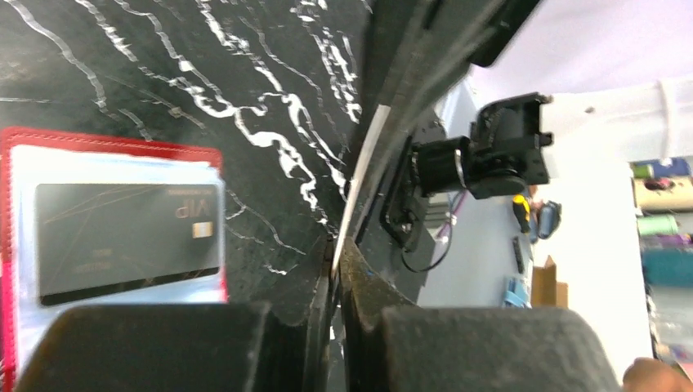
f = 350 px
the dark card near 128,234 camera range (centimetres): 17.4
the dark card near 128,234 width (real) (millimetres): 52
